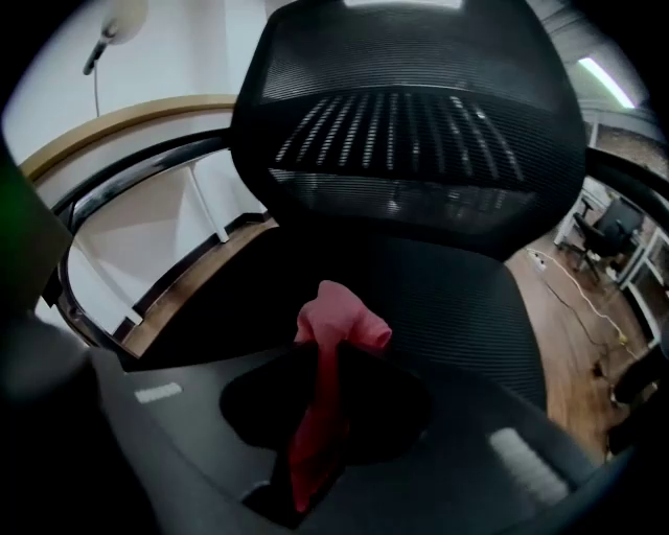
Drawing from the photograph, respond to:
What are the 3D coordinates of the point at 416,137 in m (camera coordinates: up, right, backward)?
(0.146, 0.096, -0.140)

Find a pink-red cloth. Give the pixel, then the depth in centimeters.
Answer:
(332, 327), 11.1 centimeters

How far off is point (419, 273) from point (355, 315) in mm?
126

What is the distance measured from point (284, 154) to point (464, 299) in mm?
306

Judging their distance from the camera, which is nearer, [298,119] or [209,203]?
[298,119]

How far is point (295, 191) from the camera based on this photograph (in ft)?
0.796

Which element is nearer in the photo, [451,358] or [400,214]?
[451,358]

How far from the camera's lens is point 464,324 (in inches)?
5.35

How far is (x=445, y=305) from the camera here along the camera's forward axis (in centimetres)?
15.6

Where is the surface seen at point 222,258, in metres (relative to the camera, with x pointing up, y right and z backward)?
(0.046, -0.838, -1.054)

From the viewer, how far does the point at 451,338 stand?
5.11 inches

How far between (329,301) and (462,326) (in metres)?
0.146

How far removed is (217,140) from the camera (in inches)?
6.89

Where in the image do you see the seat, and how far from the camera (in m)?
[470,304], 0.150 m

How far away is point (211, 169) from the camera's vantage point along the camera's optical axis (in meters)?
0.980

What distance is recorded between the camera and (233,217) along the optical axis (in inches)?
52.43

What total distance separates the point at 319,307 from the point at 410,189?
18.4cm

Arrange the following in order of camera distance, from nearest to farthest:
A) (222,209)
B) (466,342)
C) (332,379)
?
(332,379)
(466,342)
(222,209)

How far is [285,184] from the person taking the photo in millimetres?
235
